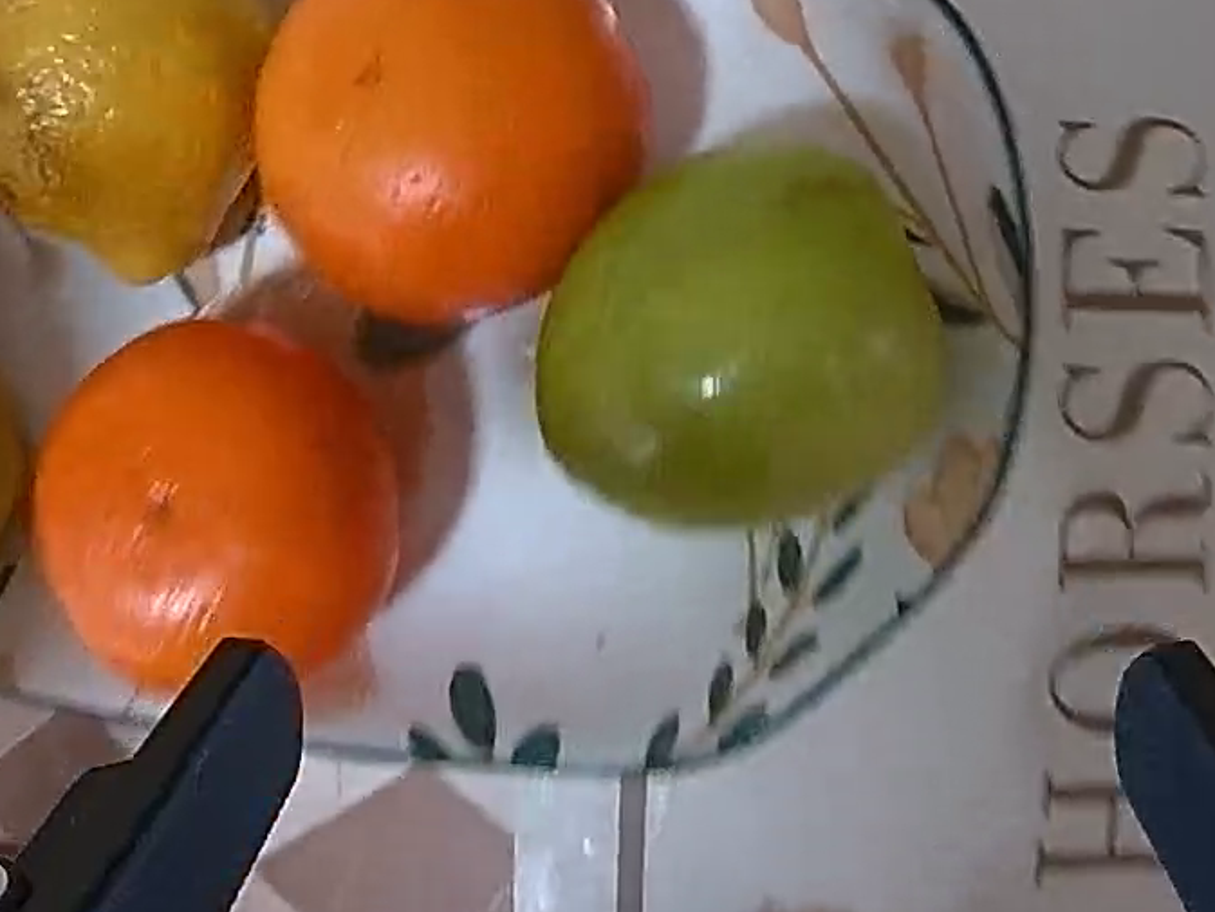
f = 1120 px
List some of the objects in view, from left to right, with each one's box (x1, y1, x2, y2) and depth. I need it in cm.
- orange fruit: [31, 318, 399, 693]; 15.4 cm
- green apple: [534, 148, 946, 526]; 14.3 cm

